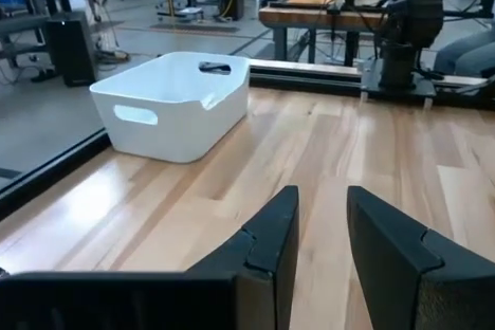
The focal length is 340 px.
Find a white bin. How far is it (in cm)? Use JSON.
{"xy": [169, 106], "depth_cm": 36.7}
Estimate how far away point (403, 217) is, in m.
0.082
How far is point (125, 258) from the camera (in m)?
0.280
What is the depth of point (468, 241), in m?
0.303
